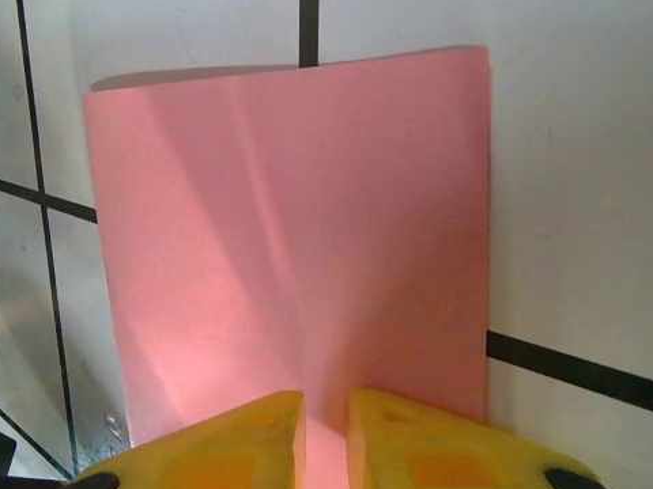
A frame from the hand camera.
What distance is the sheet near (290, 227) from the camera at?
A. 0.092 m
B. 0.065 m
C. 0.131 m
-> A
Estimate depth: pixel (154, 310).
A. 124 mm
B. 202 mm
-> A
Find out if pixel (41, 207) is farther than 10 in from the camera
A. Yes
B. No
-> B
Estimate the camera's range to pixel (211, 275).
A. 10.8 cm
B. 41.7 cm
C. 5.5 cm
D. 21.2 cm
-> A
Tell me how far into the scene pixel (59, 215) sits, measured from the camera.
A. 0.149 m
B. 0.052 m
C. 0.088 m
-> A
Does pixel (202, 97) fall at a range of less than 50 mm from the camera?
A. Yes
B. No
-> B
